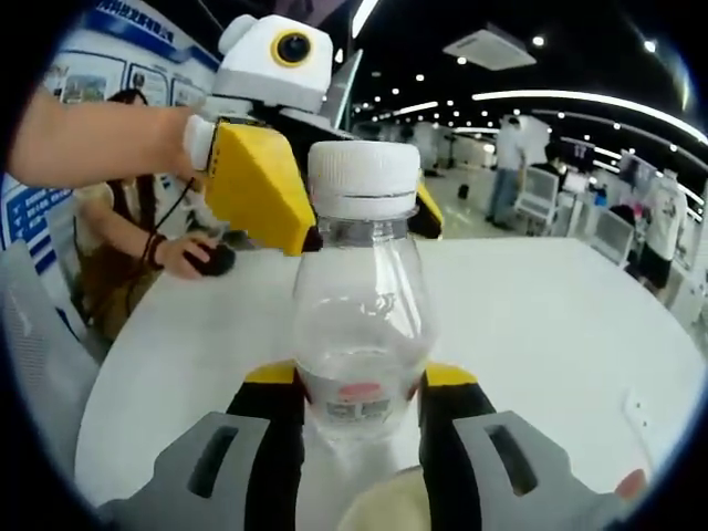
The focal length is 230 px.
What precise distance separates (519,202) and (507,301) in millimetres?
2528

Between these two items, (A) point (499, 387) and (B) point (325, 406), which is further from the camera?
(A) point (499, 387)

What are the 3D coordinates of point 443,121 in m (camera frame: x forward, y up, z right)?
(4.493, 3.236, 1.954)

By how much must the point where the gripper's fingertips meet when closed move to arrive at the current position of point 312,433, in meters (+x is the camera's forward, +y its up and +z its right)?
(0.007, -0.069, -0.045)

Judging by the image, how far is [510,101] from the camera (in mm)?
3432

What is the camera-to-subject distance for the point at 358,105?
459.3cm

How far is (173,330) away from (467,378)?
0.289 m

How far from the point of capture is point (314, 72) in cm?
11.4

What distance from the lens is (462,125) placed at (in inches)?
171.31

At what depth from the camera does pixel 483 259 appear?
0.399 m

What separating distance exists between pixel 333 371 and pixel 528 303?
0.330 metres

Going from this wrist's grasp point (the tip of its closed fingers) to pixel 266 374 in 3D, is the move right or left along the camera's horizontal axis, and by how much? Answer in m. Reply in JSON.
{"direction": "left", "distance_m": 0.052}

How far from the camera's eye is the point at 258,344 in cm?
20.7

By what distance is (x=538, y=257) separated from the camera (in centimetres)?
42.5

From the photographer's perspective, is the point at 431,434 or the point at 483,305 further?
the point at 483,305

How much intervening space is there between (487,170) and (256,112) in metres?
5.052

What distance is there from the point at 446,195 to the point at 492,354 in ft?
15.980

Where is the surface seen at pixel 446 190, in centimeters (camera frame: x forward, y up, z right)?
(468.9, 151.8, 190.1)

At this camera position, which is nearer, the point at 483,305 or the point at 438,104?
the point at 483,305

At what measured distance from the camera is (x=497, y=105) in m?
3.705

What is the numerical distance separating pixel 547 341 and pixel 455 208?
4070 millimetres

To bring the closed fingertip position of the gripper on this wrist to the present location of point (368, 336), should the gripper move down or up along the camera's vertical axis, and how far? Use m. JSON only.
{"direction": "up", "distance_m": 0.031}

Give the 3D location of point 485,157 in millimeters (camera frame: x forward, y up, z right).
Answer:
(4152, 2208, 2703)

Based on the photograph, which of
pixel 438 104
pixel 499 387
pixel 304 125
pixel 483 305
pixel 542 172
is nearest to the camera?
pixel 304 125

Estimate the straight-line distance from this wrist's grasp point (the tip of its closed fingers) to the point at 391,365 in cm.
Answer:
5.7

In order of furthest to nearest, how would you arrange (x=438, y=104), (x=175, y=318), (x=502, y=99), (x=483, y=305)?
(x=438, y=104) > (x=502, y=99) > (x=483, y=305) > (x=175, y=318)

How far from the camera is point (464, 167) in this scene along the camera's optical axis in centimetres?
454.6
